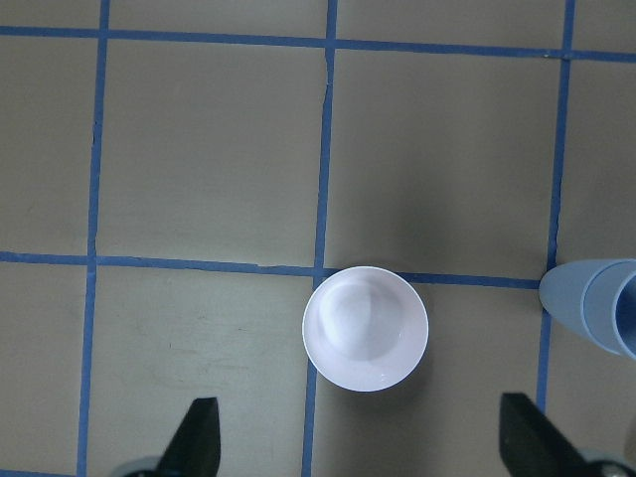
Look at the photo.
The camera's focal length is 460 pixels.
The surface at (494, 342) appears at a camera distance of 0.477 m.
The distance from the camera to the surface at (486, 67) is 0.474 m.
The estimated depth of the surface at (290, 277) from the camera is 0.482 m.
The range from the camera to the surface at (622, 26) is 0.470 m.
